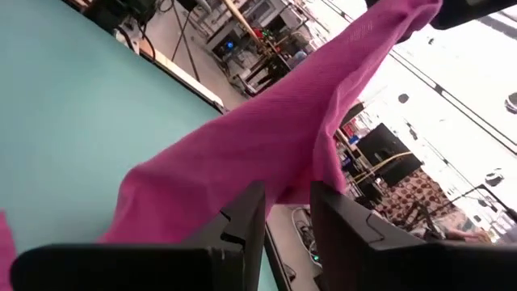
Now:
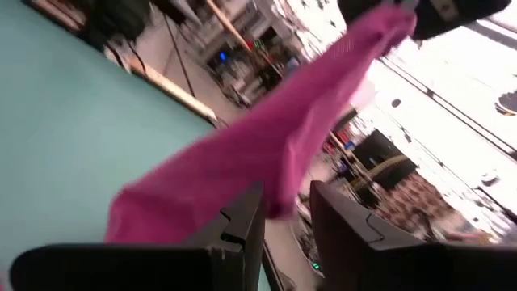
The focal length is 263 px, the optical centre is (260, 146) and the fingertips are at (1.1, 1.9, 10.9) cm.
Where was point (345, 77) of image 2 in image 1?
[368, 58]
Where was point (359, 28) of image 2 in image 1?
[381, 8]
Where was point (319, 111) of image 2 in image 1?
[341, 94]
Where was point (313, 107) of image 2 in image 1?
[336, 89]
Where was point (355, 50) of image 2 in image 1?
[376, 32]
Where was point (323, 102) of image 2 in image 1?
[348, 82]
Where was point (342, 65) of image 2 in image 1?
[363, 45]
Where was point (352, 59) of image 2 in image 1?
[374, 40]
